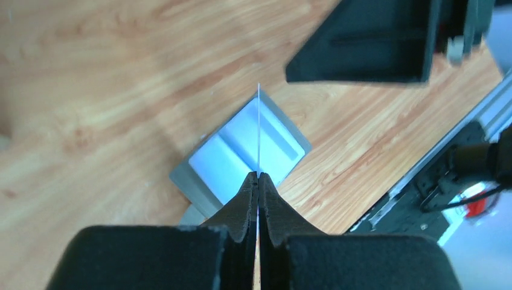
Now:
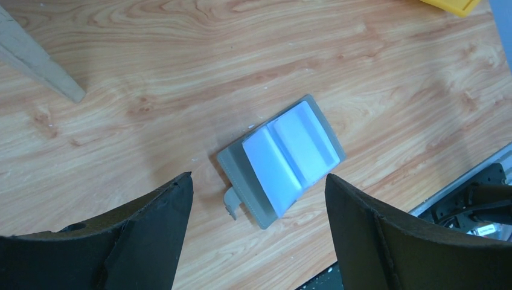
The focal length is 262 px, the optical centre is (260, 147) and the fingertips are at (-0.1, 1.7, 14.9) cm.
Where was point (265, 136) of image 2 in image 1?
[218, 144]
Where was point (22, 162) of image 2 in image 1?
out of view
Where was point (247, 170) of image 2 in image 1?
[202, 185]
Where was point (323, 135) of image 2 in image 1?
[283, 130]
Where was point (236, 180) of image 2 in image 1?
[194, 197]
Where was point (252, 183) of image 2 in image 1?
[211, 197]
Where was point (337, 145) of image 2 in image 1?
[300, 137]
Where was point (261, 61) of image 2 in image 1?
[201, 65]
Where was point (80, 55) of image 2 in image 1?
out of view
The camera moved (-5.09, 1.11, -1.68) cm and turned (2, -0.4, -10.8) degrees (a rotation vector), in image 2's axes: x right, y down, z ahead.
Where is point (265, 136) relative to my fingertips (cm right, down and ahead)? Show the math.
Same point in image 1: (218, 144)
Lens distortion: small
Without the rotation = (218, 144) rotated by (-2, 0.4, 10.8) degrees = (220, 145)
Parallax in x = 220 − 265 = -45 px
Pixels from centre = 220 − 260 = -40 px
Depth = (focal length × move right − pixels from centre × move ahead) / parallax = (262 × (-5.09) − (-40) × (-1.68)) / (-45) = (-1333.58 − 67.2) / (-45) = -1400.78 / (-45) = 31.1 cm
Right of the camera = (x − centre x) × depth / focal length = (265 − 260) × 31.1 / 262 = 0.6 cm
Down from the camera = (y − centre y) × depth / focal length = (136 − 147) × 31.1 / 262 = -1.3 cm
Offset = (right, down, depth) − fingertips = (0.6, -1.3, 31.1) − (-0.1, 1.7, 14.9) = (0.7, -3.0, 16.2) cm
Between the fingers? no
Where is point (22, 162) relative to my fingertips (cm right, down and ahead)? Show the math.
Same point in image 1: out of view, so can't triangulate
Estimated depth ≈ 23.9 cm
Right of the camera ≈ -22.1 cm
Down from the camera ≈ 1.4 cm
Offset = (right, down, depth) − fingertips = (-22.1, 1.4, 23.9) − (-0.1, 1.7, 14.9) = (-22.0, -0.3, 9.0) cm
Between the fingers? no
